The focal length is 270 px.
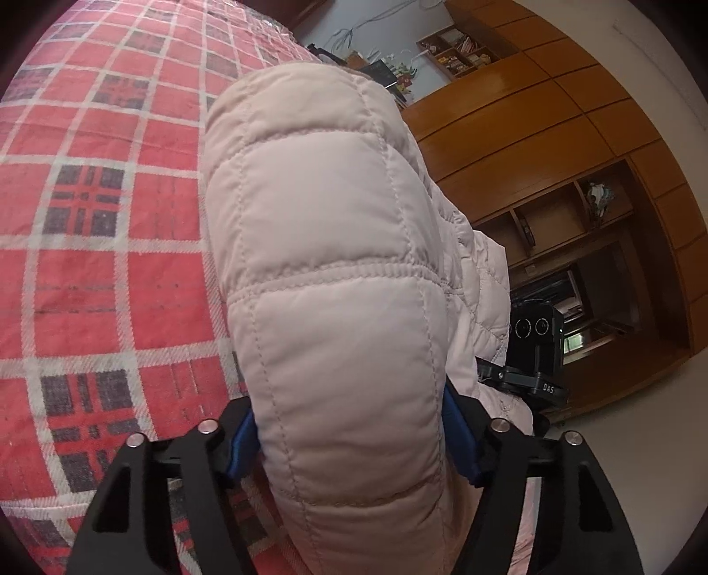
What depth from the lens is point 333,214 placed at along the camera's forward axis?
0.079m

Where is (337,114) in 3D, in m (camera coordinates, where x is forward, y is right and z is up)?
(0.085, -0.006, 0.070)

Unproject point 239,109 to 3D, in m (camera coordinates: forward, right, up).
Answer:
(0.085, -0.048, 0.080)

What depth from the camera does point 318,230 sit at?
0.256 feet

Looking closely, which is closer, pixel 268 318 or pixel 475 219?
pixel 268 318

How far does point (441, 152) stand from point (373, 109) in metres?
1.911

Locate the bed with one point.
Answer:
(102,248)

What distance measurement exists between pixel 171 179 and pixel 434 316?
0.153 metres

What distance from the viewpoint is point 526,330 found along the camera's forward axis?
0.261 meters

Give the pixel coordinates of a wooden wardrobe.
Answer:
(575,146)

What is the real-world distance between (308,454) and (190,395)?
0.060 meters

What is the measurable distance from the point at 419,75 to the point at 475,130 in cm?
156.3

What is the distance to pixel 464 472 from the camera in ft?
0.230

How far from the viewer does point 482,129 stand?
4.714 ft

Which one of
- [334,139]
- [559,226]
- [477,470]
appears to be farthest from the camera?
[559,226]

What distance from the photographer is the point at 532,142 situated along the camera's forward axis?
1.255 meters

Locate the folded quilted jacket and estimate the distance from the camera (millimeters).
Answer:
[336, 283], 77 millimeters

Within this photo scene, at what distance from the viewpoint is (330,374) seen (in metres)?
0.075

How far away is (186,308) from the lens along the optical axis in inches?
4.29

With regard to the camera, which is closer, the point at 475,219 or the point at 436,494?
the point at 436,494
